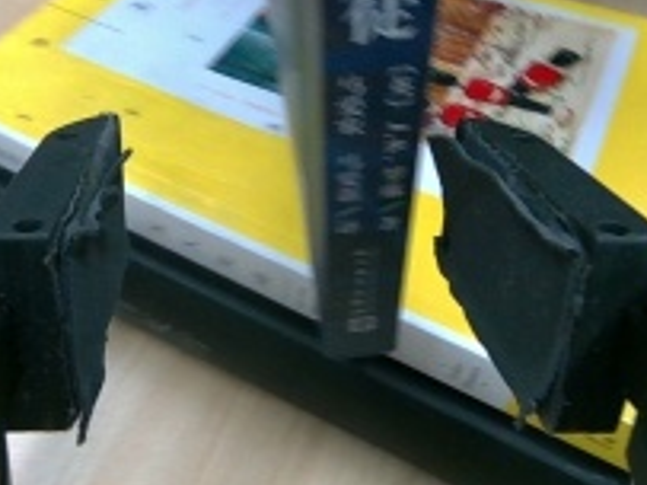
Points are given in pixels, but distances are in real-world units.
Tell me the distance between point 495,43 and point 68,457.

0.181 m

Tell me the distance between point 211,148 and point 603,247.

0.129 m

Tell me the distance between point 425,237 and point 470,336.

0.028 m

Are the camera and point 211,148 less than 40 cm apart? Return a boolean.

true

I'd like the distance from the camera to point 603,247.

0.078 m

